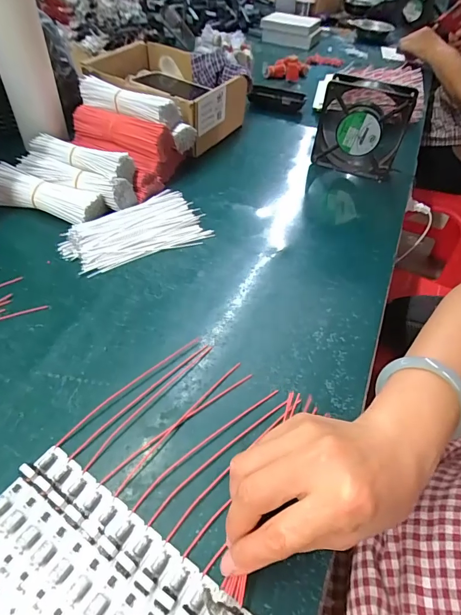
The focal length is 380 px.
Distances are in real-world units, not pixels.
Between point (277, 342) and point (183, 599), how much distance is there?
0.676ft

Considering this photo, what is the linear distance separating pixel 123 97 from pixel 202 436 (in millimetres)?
464

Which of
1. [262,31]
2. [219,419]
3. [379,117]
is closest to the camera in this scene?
[219,419]

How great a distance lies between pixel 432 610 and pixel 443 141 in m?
1.029

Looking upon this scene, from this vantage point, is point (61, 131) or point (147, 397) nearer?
point (147, 397)

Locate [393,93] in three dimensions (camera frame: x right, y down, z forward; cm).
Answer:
(21.1, -27.6, 48.6)

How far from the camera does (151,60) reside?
668mm

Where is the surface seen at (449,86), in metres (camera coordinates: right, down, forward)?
(0.555, -0.562, 0.956)

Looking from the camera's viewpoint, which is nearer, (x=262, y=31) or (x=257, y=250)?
(x=257, y=250)

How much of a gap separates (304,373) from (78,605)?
223 millimetres

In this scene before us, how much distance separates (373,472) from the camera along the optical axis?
204mm

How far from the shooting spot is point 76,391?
0.309 metres

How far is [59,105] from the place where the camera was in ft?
1.787

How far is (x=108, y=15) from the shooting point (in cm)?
103.5

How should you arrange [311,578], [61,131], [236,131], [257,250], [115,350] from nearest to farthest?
[311,578] → [115,350] → [257,250] → [61,131] → [236,131]

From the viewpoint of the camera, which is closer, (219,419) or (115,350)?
(219,419)

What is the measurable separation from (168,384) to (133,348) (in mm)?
52

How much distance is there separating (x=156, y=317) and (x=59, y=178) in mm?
248

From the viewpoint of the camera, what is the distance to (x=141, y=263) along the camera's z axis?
41.8 centimetres

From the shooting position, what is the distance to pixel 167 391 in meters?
0.314

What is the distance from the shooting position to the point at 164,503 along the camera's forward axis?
0.254 meters

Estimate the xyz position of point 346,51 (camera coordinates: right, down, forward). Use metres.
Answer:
(0.332, -0.733, 1.080)

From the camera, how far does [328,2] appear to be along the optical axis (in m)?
1.318
